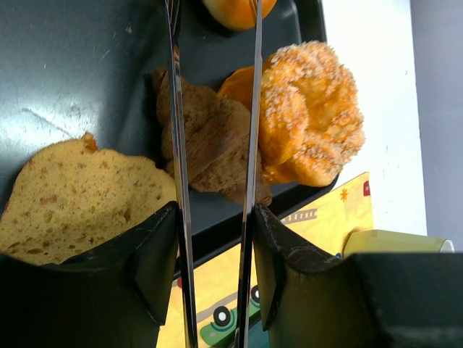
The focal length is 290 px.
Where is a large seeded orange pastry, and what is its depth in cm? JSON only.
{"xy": [311, 133], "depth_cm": 22.4}
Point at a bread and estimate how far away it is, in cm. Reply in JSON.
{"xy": [79, 195], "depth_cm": 16.1}
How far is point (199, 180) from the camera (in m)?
0.19
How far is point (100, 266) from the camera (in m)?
0.07
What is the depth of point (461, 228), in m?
0.62
